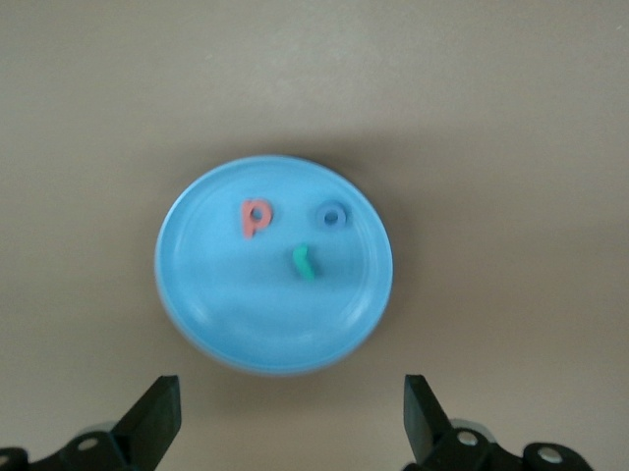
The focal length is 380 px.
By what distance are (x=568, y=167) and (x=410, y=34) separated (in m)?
0.171

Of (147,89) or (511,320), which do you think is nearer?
(147,89)

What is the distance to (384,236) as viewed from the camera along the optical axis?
308 millimetres

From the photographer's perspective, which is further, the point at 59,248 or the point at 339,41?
the point at 59,248

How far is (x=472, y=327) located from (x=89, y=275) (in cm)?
36.1

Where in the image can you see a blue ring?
[333,215]

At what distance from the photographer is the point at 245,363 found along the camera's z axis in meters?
0.354

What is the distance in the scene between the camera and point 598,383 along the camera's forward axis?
38.5 centimetres

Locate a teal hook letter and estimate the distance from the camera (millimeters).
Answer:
(305, 263), 332 millimeters

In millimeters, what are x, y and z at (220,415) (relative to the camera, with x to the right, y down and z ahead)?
(-102, 185, 397)

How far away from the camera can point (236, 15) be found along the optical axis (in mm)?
280

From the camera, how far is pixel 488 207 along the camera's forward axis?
32.7 centimetres

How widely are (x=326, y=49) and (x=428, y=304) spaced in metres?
0.237

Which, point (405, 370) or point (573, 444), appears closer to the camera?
point (405, 370)

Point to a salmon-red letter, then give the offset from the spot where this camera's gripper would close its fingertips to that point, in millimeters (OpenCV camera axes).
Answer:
(255,219), offset (-43, -80, 160)

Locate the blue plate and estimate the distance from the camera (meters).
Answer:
[236, 304], 0.349 meters

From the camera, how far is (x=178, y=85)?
0.296 metres

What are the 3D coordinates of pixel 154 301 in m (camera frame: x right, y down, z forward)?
(-0.152, 0.058, 0.355)

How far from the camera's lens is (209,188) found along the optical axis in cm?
30.7

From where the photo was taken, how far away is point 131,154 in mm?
312

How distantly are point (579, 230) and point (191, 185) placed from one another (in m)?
0.333
